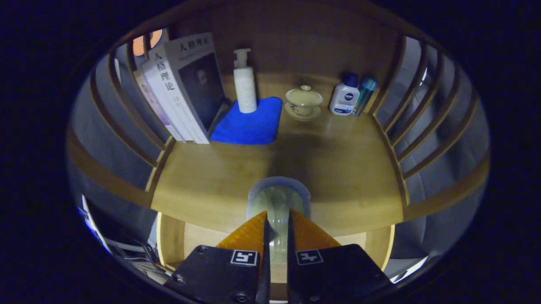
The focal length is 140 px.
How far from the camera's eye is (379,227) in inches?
6.39

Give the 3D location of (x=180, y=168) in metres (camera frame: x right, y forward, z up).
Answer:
(-0.196, 0.265, -0.039)

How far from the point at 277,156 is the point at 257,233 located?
0.188 m

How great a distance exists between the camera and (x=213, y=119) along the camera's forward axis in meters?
0.315

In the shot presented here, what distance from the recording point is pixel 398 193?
0.631 ft

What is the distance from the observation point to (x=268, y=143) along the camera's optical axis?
29.0cm

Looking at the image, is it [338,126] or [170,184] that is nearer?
[170,184]

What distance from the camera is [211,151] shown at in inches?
11.33

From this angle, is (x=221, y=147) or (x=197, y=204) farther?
(x=221, y=147)

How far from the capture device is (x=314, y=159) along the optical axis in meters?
0.263

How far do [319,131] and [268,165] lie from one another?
0.150 m

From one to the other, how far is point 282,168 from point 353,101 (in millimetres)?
260

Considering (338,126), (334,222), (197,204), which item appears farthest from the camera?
(338,126)

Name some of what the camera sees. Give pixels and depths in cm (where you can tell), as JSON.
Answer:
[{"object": "blue cap", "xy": [350, 80], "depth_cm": 24.7}, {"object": "wooden countertop", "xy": [338, 171], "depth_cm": 24.2}, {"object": "white pump bottle", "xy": [245, 84], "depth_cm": 28.3}, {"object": "open wooden drawer", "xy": [187, 238]}, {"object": "pale green glazed cup", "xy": [278, 200]}, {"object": "blue cloth", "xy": [251, 122], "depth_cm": 30.7}]

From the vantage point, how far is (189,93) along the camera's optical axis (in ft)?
0.669

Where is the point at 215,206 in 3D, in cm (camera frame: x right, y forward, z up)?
(-9.6, 21.4, -10.5)

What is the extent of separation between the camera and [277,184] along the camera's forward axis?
158 millimetres

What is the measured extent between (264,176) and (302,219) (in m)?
0.138
